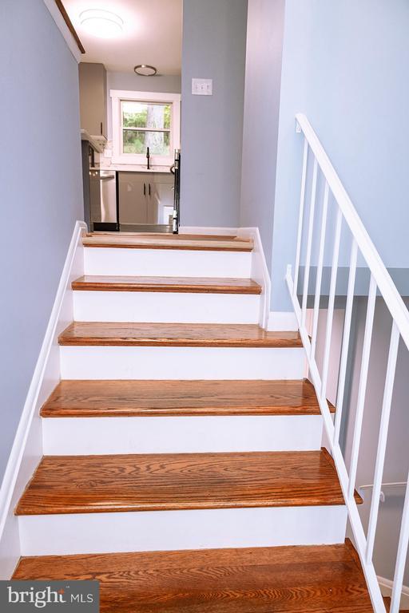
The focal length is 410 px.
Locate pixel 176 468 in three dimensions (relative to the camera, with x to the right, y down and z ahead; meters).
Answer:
(-0.10, 0.57, 1.45)

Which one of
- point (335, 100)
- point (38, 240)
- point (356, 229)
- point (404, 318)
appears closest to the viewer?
point (404, 318)

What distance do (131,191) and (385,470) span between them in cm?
497

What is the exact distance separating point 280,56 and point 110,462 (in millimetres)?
1832

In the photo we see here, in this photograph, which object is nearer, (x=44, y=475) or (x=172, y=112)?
(x=44, y=475)

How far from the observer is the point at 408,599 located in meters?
2.45

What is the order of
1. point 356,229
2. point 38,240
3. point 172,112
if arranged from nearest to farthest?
point 356,229 → point 38,240 → point 172,112

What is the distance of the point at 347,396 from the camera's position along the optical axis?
389 centimetres

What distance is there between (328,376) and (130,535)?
3.35 meters

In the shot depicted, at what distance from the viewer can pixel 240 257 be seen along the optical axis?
91.6 inches

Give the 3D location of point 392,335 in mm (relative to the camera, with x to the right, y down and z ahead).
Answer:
(496, 77, 1074)

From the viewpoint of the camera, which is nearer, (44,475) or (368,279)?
(44,475)

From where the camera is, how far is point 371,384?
10.7ft

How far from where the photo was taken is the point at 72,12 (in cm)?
447

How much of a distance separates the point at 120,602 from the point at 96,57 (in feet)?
20.4

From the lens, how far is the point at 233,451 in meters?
1.57

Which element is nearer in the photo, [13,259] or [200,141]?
[13,259]

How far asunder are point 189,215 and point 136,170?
9.12 feet

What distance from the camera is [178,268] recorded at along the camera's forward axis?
2.31m

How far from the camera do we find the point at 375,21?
1789 mm

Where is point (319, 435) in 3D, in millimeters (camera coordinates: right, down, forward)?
(451, 508, 1604)

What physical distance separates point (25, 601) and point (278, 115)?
197cm

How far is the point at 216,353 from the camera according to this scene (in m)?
1.78
